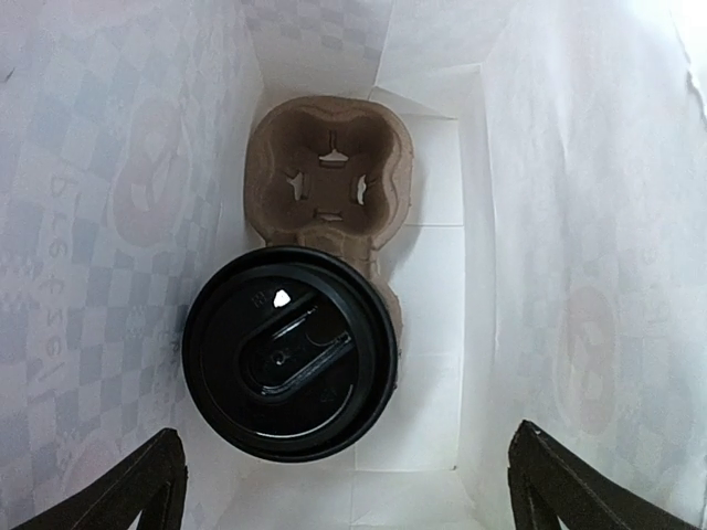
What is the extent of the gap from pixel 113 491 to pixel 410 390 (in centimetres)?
26.1

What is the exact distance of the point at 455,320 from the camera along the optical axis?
293mm

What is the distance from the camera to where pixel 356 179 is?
0.925ft

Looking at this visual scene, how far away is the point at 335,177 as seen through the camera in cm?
28.3

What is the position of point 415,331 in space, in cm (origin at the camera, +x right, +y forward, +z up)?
(5.6, 29.3, -5.5)

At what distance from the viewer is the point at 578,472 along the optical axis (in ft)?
0.210

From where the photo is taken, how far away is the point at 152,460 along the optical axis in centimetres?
7.6

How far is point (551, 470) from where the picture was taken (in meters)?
0.071

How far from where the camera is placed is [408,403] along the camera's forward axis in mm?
293

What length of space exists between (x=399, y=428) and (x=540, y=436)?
9.11 inches

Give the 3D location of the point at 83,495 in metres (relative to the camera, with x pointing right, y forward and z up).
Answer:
(-0.054, 0.055, -0.048)

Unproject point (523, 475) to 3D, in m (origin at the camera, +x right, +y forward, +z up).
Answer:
(0.048, 0.084, -0.058)

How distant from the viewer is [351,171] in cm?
28.2

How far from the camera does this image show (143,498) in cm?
6.8
